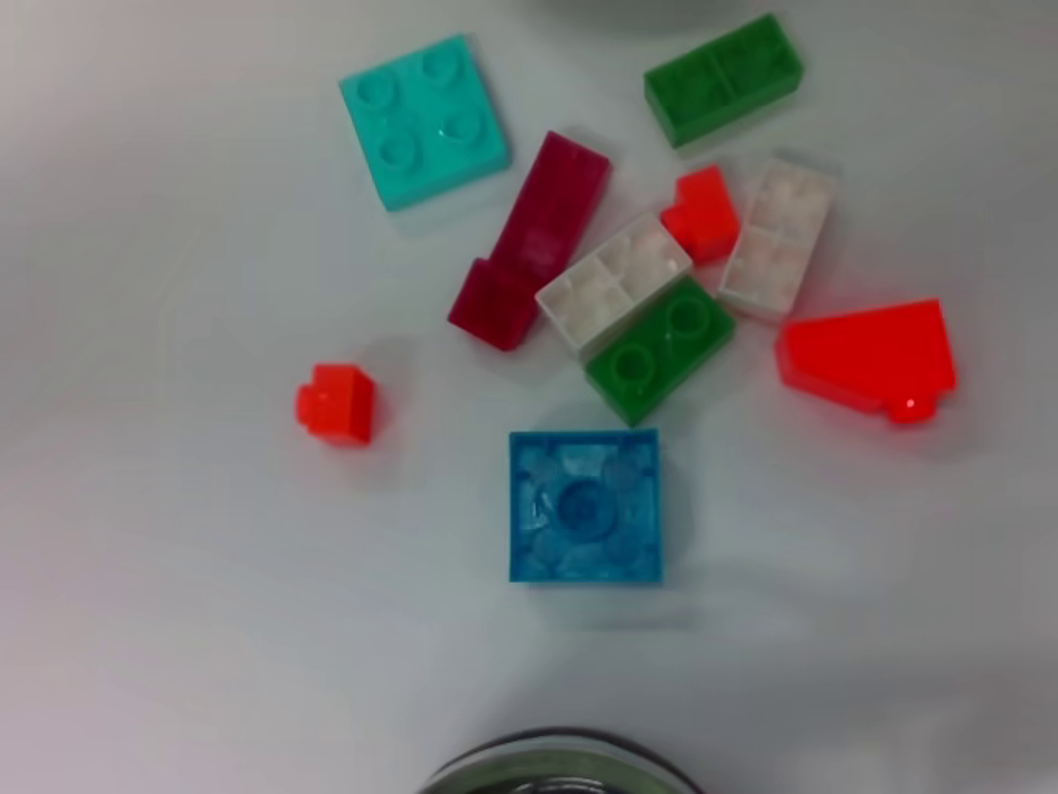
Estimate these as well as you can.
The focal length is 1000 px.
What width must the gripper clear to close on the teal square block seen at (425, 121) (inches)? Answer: 1.2 in
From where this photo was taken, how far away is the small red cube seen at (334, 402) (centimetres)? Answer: 21.4 cm
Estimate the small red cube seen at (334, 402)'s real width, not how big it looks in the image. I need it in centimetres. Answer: 1.9 cm
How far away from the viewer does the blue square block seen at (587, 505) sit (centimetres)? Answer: 20.9 cm
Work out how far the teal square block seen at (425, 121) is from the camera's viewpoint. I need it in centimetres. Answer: 23.1 cm
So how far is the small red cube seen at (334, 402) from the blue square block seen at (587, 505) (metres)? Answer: 0.058 m
